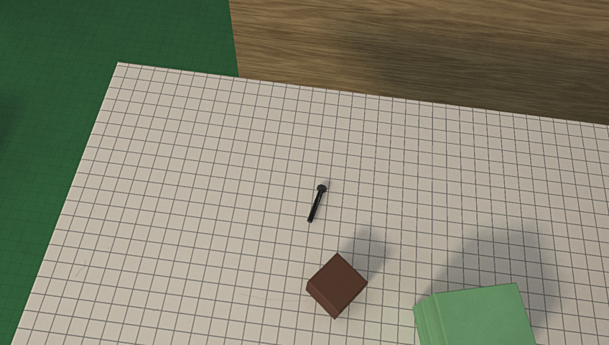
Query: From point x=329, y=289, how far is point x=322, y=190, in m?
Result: 0.076
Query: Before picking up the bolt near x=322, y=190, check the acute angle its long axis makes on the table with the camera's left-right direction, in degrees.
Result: 70
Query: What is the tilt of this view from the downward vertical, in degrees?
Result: 26
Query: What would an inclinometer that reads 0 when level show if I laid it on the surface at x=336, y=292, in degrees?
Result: 0
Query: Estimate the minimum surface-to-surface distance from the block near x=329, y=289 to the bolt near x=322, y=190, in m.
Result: 0.030
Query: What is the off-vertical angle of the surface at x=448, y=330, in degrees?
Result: 89
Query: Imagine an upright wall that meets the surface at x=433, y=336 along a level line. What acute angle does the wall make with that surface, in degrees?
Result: 0
